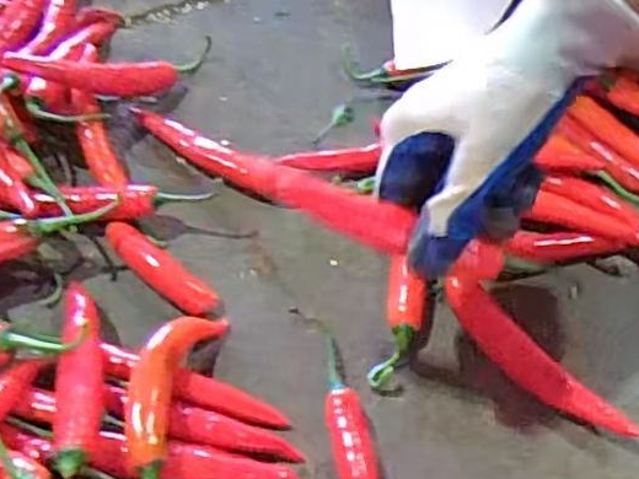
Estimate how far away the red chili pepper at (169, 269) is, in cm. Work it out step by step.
Endpoints: (107, 225), (214, 315)
True span ≈ 8.5 cm
Span in pixels = sqrt((214 - 107)^2 + (315 - 225)^2) = 140 px
Focal length ≈ 770 px
Depth = focal length * true span / span in pixels = 770 * 8.5 / 140 = 46.8 cm
